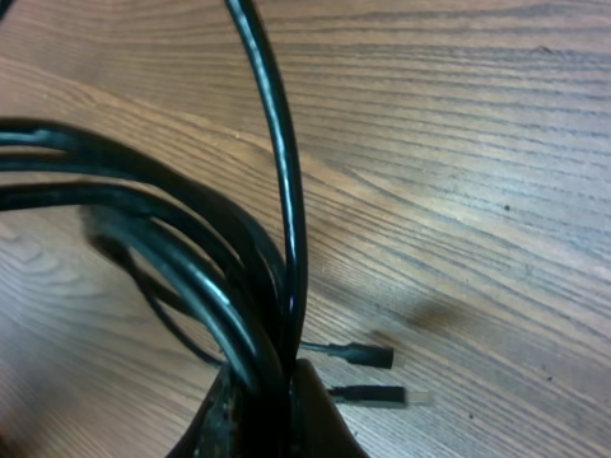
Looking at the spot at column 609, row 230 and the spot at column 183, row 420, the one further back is the spot at column 183, row 420.
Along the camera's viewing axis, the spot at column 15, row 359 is 0.385 m out.
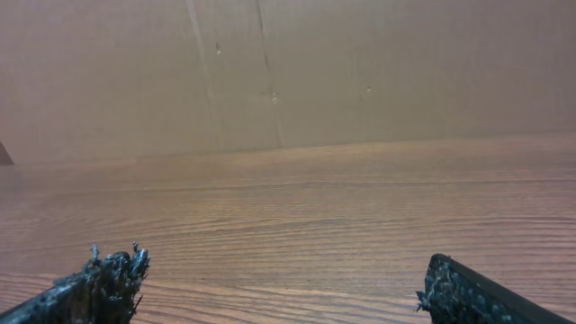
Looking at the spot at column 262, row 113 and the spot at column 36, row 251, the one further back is the spot at column 262, row 113.
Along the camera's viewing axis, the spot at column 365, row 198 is 0.434 m out.
